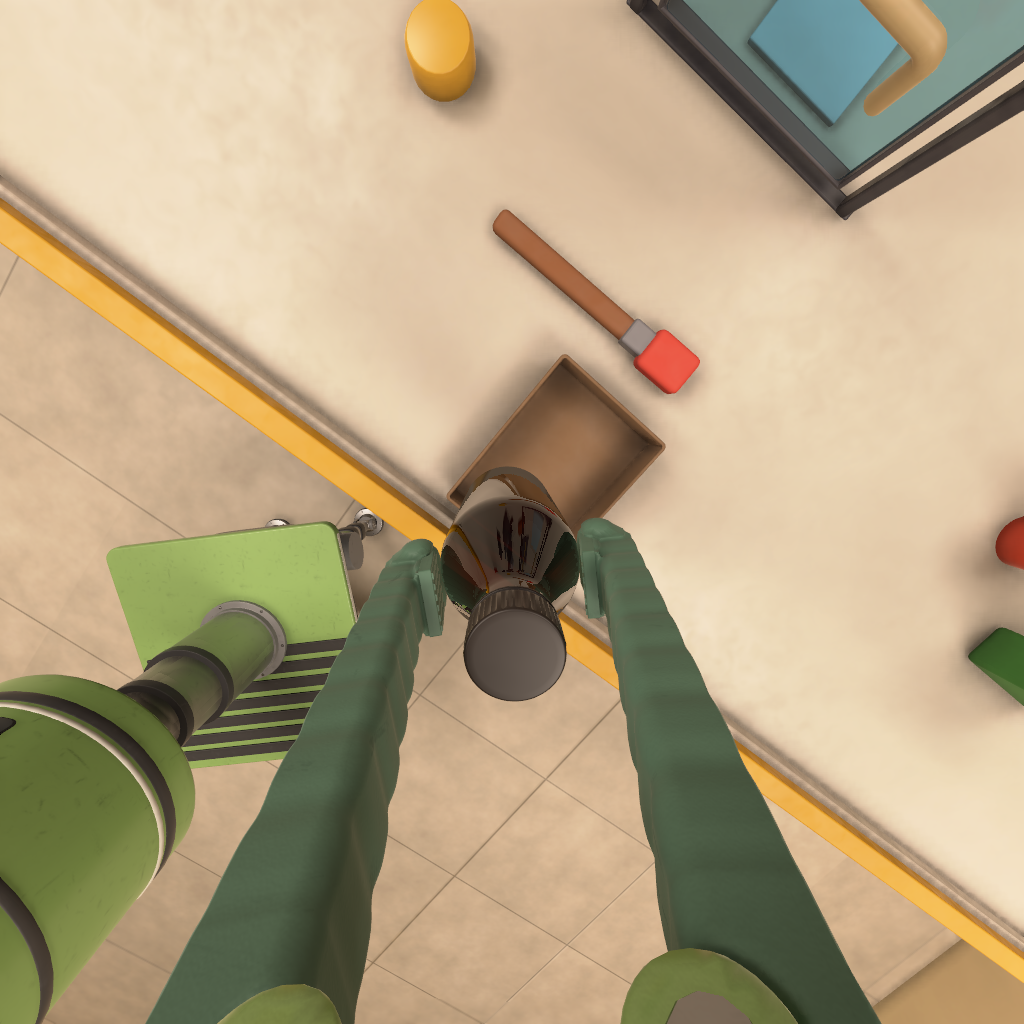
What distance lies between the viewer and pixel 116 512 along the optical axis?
148.1cm

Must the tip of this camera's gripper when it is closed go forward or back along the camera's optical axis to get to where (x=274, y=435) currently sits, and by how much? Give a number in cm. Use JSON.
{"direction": "forward", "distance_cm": 23.5}

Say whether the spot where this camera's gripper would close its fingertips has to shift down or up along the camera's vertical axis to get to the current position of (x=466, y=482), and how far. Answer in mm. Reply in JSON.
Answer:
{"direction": "up", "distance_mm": 66}

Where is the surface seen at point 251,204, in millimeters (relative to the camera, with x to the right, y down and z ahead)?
(-281, -331, 473)

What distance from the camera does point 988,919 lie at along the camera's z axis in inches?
25.42

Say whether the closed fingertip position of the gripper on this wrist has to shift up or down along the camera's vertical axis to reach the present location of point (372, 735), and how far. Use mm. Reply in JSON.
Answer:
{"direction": "down", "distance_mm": 22}

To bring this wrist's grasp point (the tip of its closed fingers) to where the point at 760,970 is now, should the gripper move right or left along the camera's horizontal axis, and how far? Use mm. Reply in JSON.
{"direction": "right", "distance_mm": 29}

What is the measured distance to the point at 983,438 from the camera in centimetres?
52.5

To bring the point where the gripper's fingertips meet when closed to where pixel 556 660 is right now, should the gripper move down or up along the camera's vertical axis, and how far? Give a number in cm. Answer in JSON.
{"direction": "down", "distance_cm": 1.9}

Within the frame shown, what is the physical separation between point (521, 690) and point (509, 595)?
31 millimetres

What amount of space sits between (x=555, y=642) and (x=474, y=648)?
0.026 metres

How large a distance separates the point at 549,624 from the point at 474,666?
0.028 m

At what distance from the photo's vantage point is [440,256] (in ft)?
1.587

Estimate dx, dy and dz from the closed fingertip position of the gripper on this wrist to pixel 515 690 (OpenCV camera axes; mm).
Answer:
(2, 29, -87)

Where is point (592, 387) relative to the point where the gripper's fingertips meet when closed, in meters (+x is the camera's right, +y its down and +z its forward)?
(0.089, -0.167, 0.251)

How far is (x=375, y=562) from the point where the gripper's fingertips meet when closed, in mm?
1376

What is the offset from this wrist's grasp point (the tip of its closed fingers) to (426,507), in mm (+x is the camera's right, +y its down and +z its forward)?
(-99, -35, 282)

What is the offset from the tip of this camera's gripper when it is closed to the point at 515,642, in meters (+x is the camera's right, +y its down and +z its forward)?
(0.002, 0.012, -0.090)

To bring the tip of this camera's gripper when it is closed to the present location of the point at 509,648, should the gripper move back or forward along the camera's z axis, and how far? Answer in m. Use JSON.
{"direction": "back", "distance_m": 0.090}

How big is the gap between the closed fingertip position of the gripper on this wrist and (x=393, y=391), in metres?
0.358
